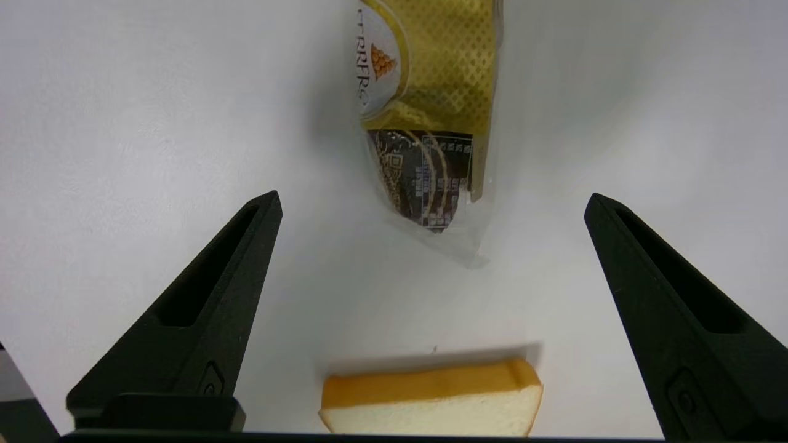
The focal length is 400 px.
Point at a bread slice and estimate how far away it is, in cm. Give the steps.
Location: (469, 400)
Edges: (322, 397), (540, 397)
Apparent size = 540 - 322 = 218 px
Real size ~ 11.0 cm
Distance = focal length * real size / apparent size = 400 * 11.0 / 218 = 20.2 cm
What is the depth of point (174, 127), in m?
0.144
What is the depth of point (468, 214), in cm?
13.6
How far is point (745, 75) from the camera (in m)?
0.165
